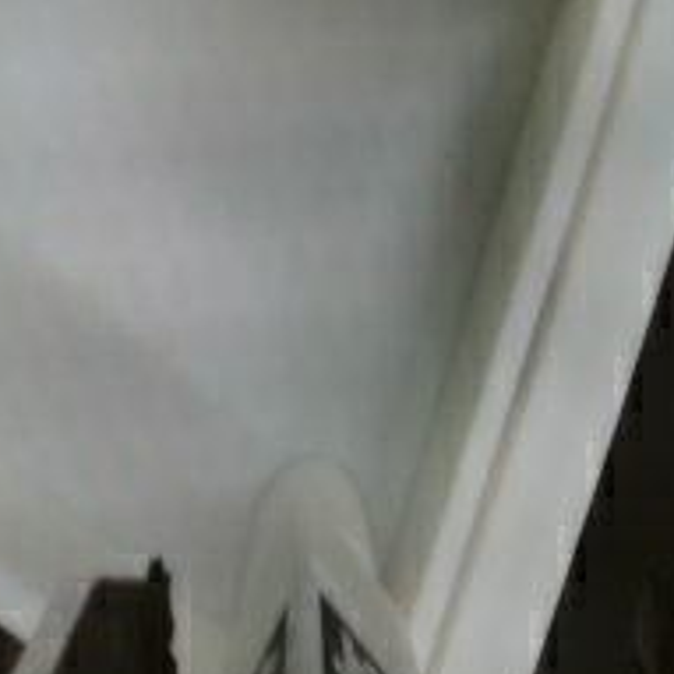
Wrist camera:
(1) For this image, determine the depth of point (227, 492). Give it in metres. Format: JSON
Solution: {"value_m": 0.147}
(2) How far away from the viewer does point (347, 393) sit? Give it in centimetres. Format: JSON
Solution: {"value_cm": 14.6}
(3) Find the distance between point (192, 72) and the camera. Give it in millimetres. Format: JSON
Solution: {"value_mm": 135}
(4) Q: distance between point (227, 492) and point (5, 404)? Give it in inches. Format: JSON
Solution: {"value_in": 2.1}
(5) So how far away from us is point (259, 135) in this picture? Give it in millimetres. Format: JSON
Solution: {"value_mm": 138}
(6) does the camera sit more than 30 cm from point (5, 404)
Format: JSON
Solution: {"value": false}
